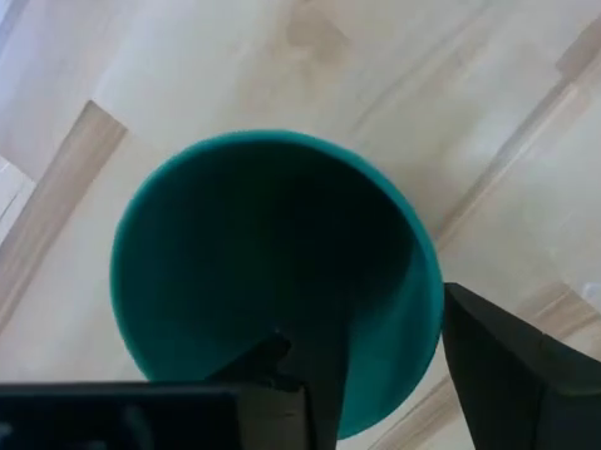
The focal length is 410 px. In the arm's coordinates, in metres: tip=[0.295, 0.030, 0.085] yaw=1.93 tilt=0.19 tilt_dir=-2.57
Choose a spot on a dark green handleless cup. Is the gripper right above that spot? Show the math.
Dark green handleless cup: at (277, 270)
Where the gripper would land: (388, 242)
Offset right in the image ~ -0.046 m
Offset up in the image ~ -0.007 m
Image right, in the arm's axes = (cos(yaw), sin(yaw)) = (cos(1.93), sin(1.93)) = (-0.352, 0.936)
Image up, in the arm's axes = (-sin(yaw), cos(yaw)) = (-0.936, -0.352)
Move = offset right * image right + offset up * image up = -0.046 * (-0.352, 0.936) + (-0.007) * (-0.936, -0.352) = (0.023, -0.041) m
Goal = tip + move = (0.295, 0.030) + (0.023, -0.041) = (0.318, -0.011) m
Length of the move = sqrt(0.023**2 + (-0.041)**2) = 0.047 m
Lined up (within 0.02 m)? 0.047 >= 0.02, so no
